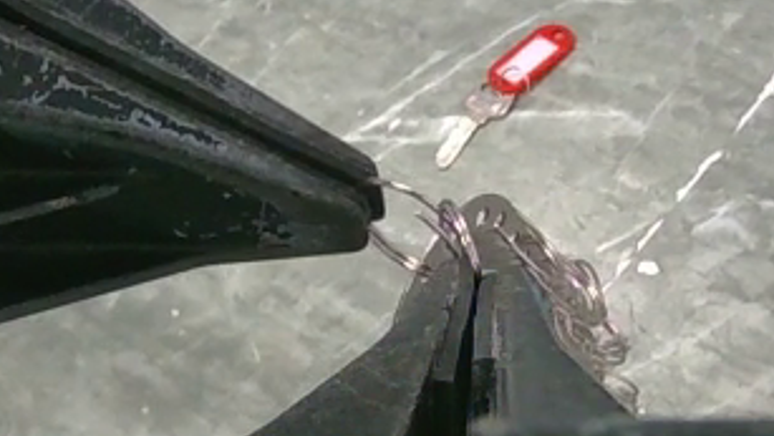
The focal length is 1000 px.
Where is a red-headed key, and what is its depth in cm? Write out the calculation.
Location: (528, 64)
Opposite edges: (441, 143), (564, 27)
Size in pixels = sqrt((564 - 441)^2 + (143 - 27)^2) = 169 px
Physical size: about 8.3 cm
Distance = focal length * physical size / size in pixels = 1000 * 8.3 / 169 = 49.1 cm
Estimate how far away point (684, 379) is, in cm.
37.4
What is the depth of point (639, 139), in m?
0.440
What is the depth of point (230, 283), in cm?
44.1
